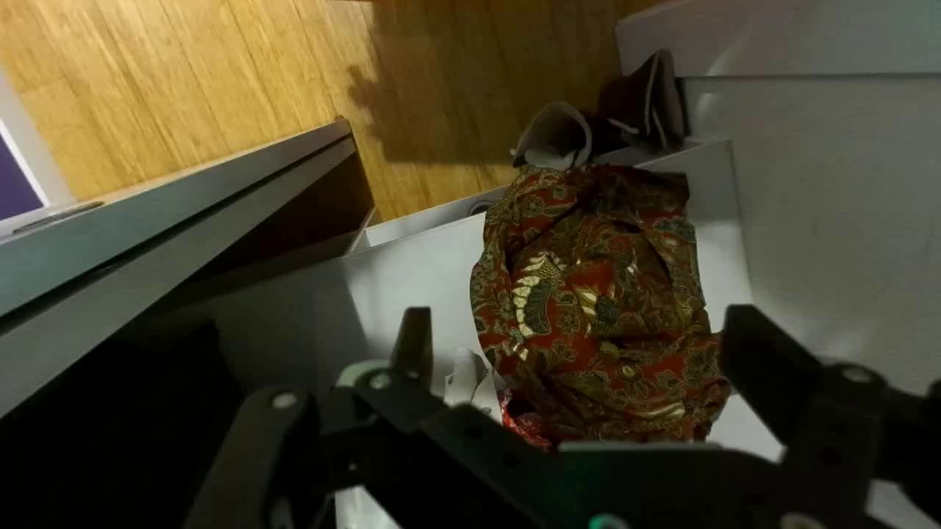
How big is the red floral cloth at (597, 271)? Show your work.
Real size ≈ 40.5 cm
Opposite edges: (596, 166), (601, 438)
Size in the image = sqrt((601 - 596)^2 + (438 - 166)^2) = 272 px
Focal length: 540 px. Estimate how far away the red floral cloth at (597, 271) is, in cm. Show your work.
Distance from the camera = focal length * real size / size in the image = 540 * 40.5 / 272 = 80.4 cm
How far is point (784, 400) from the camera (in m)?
0.129
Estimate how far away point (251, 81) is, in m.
1.079
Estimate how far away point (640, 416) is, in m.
0.711
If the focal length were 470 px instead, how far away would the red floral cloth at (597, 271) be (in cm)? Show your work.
Distance from the camera = focal length * real size / size in the image = 470 * 40.5 / 272 = 70.0 cm
